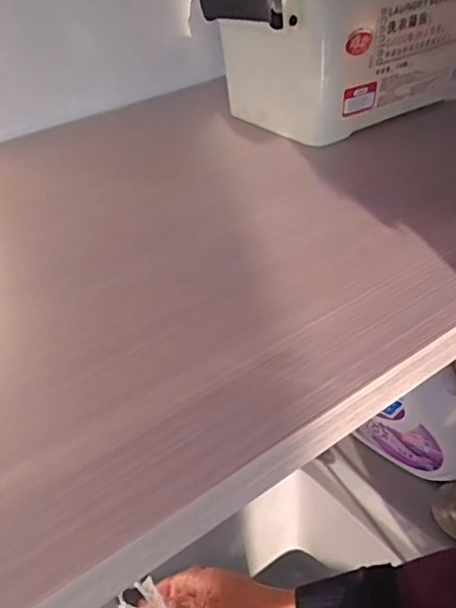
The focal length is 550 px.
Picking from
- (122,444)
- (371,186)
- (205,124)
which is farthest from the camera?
(205,124)

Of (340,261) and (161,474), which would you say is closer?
(161,474)

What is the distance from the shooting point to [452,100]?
0.389 m

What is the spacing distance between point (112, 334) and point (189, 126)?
0.211 metres

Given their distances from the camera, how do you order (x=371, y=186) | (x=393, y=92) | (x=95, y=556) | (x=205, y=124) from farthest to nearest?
(x=205, y=124)
(x=393, y=92)
(x=371, y=186)
(x=95, y=556)

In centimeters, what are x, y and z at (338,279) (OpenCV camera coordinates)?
(4.5, -1.0, 23.0)

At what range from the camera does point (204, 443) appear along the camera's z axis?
0.163 meters

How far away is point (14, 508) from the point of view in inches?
5.88

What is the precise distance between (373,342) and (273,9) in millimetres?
201

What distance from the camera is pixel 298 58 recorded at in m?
0.305

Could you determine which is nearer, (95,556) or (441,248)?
(95,556)

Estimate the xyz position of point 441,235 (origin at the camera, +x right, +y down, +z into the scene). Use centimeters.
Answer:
(9.4, -3.0, 24.9)

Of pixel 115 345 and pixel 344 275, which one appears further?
pixel 344 275

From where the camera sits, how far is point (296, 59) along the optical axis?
1.001ft

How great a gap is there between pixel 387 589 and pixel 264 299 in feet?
1.044

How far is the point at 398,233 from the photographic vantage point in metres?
0.252

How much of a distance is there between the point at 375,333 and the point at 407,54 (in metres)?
0.217

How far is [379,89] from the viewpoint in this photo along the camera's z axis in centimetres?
33.7

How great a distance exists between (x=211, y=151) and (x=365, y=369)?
0.689 ft

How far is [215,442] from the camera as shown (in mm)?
163

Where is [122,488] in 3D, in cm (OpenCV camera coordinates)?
(-3.0, 5.2, 15.3)

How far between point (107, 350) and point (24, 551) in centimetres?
7.7

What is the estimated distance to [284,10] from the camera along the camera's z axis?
297 millimetres
